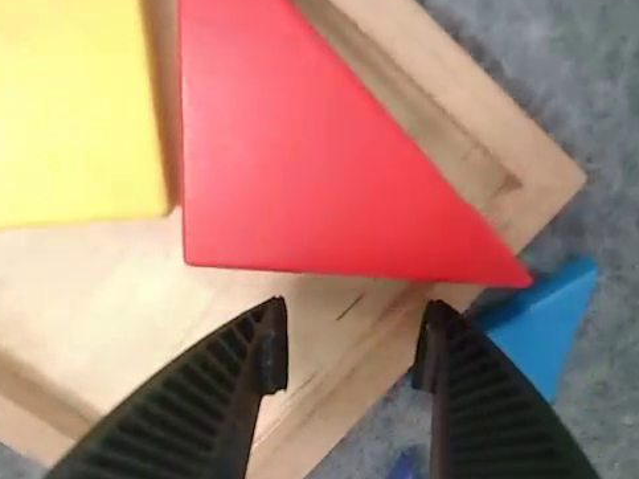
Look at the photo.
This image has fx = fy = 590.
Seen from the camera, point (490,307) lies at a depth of 14.3 cm.
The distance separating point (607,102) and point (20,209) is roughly 12.6 cm.
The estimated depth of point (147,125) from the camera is 11.6 cm.
